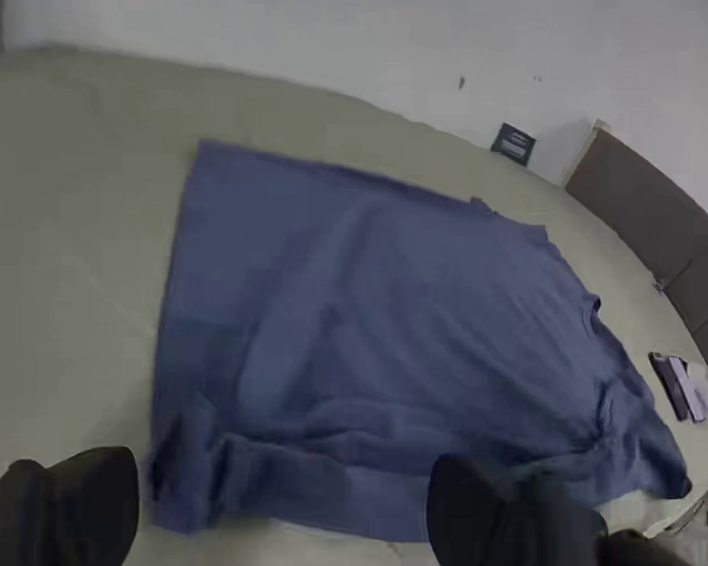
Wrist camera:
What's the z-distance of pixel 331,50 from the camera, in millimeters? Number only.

972

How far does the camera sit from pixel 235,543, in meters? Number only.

0.157

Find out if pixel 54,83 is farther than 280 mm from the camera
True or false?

True.

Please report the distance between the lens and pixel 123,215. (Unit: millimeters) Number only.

283

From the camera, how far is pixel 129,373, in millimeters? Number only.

190

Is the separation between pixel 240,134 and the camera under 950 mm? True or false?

True.

